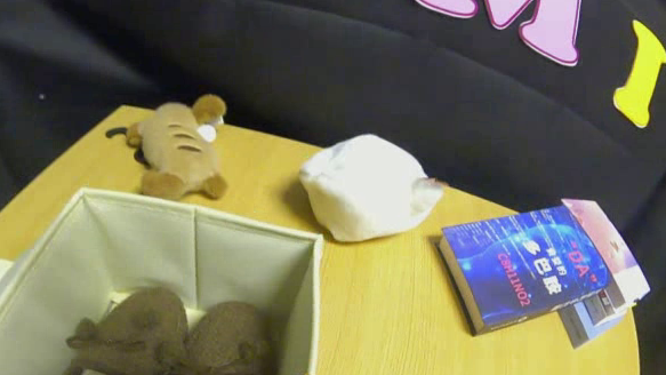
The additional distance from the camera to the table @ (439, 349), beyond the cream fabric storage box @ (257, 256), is 5.2 inches.
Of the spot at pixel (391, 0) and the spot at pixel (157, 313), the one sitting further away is the spot at pixel (391, 0).
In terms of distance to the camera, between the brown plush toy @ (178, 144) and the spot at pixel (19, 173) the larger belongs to the spot at pixel (19, 173).
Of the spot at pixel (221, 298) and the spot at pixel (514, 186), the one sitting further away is the spot at pixel (514, 186).
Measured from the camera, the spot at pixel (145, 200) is 9.6 inches away.
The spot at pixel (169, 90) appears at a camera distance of 28.4 inches.
